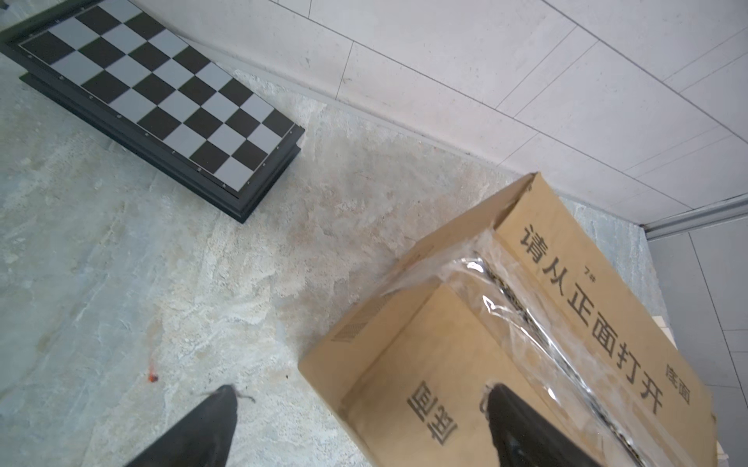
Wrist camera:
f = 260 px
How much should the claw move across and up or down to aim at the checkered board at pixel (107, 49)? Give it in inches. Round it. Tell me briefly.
Just 10 inches left and 5 inches up.
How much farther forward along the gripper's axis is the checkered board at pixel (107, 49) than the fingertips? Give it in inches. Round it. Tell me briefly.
Around 10 inches to go.
